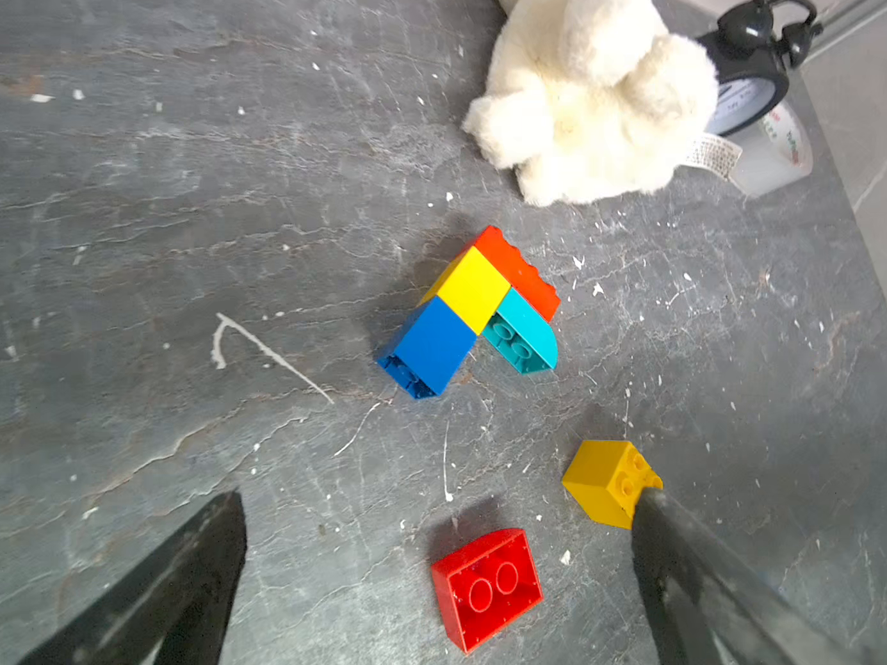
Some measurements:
how far till the fingertips are even with the yellow lego brick at x=608, y=475
Tell me briefly. Something like 106 mm.
What distance along the pointing axis separates the jaws from the blue brick at x=433, y=341? Tell me briefly. 121 mm along the approach axis.
In gripper-forward terms, how far away is the plush toy at x=591, y=112 from the tips? Tell me briefly. Estimated 235 mm.
In the wrist-mounted camera's frame, is an up or a down shift needed to point at the plush toy at x=591, y=112? Tell me briefly. Up, in the image.
